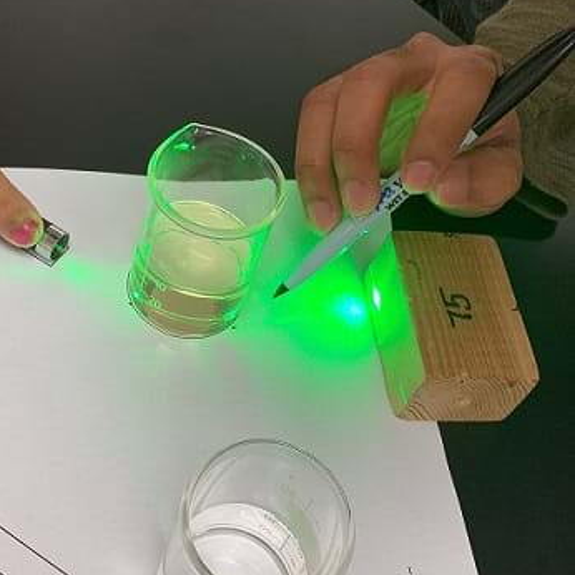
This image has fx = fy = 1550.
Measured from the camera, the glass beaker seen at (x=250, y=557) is 455 mm away.
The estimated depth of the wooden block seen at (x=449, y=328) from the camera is 508 mm.
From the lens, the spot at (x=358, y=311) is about 536 mm away.
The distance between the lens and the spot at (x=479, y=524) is 493 mm.
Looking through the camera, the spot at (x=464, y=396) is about 503 mm away.
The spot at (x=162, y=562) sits 453 mm from the camera.
